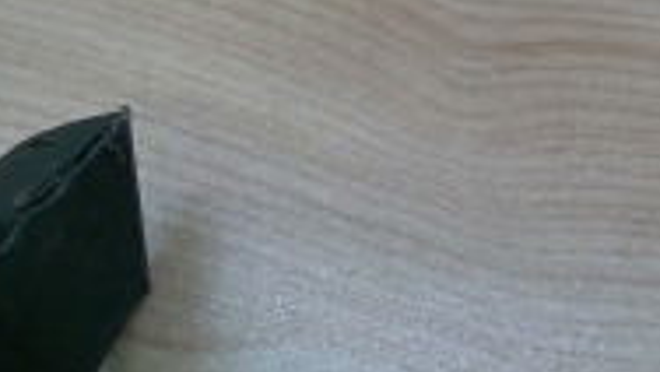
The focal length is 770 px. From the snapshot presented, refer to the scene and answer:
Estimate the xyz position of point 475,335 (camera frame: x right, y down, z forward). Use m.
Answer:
(0.018, 0.018, 0.096)

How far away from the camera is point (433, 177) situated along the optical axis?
4.08 inches

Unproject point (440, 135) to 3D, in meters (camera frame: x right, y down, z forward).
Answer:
(0.016, -0.007, 0.106)

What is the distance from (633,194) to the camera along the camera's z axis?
0.100 metres

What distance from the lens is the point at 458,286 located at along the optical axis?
0.098 meters

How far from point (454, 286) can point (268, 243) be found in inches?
0.98

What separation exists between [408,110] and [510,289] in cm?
2.9

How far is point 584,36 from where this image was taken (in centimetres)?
10.9

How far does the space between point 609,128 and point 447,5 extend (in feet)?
0.100

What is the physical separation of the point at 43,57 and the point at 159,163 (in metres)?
0.026

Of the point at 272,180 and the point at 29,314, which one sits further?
the point at 272,180

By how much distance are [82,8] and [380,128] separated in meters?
0.051

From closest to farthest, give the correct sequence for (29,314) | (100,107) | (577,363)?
(29,314)
(577,363)
(100,107)

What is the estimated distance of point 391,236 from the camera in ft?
0.333

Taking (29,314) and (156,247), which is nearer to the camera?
(29,314)

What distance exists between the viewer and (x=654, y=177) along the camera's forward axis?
100 mm

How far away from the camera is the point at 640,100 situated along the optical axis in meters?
0.104

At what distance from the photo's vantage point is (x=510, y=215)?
0.100m

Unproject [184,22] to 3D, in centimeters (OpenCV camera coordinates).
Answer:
(-2.2, -2.5, 11.7)

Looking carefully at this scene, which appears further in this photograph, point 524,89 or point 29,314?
point 524,89

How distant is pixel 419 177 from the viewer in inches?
4.09

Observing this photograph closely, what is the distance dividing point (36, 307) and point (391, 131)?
0.053 meters

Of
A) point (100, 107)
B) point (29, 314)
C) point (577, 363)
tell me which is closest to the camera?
point (29, 314)
